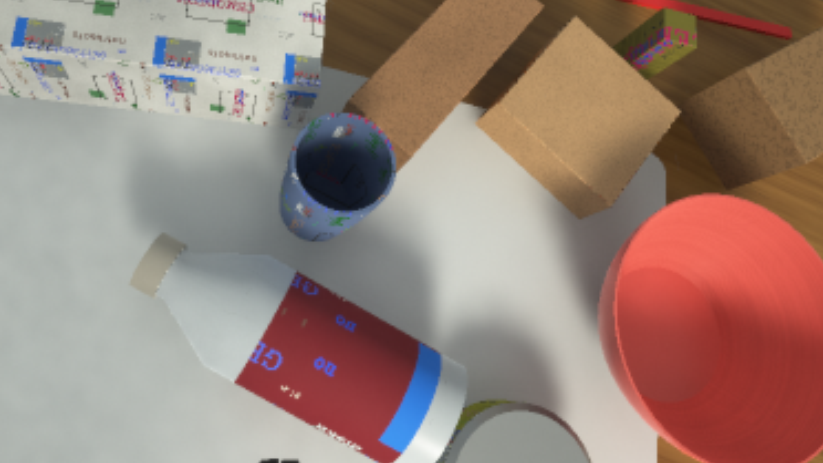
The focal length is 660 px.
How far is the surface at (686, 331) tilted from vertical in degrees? 90°
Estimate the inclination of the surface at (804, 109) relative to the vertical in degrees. 90°
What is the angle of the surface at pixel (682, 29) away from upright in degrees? 89°
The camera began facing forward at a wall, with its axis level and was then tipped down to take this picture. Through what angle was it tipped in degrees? 70°
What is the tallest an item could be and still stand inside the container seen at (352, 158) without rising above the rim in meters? 0.083 meters
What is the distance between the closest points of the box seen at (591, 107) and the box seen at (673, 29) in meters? 0.010 meters
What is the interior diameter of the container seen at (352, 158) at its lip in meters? 0.045 meters
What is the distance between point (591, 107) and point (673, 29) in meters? 0.068 meters
